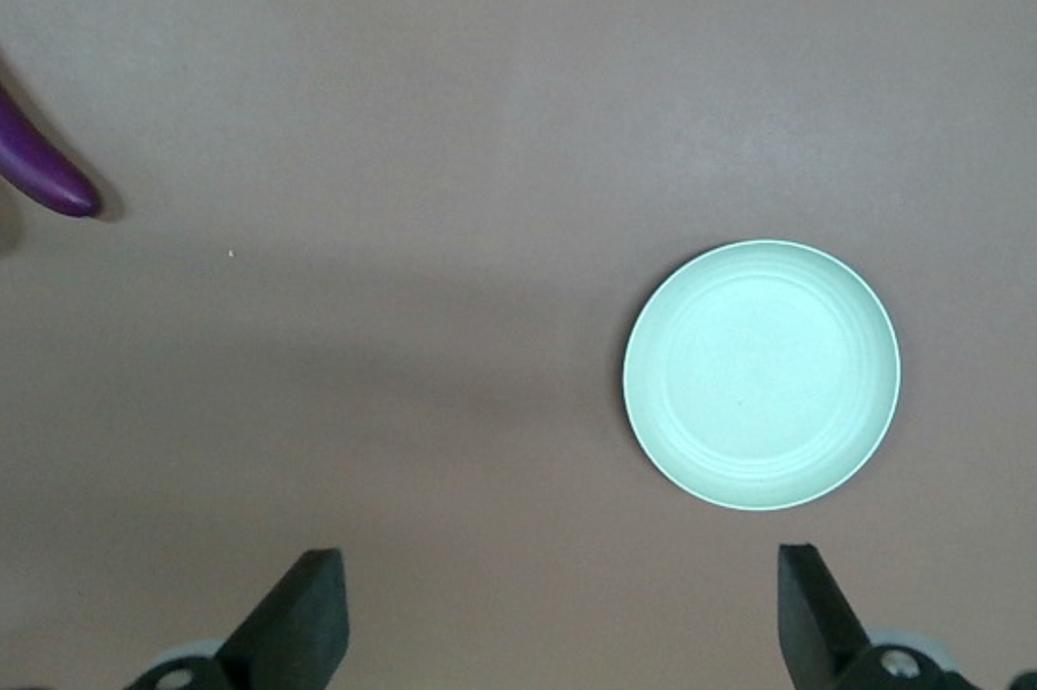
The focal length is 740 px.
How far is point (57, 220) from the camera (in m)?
0.60
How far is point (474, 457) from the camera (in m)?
0.62
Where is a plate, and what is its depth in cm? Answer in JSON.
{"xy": [761, 361], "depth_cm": 60.8}
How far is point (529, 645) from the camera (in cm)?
64.4
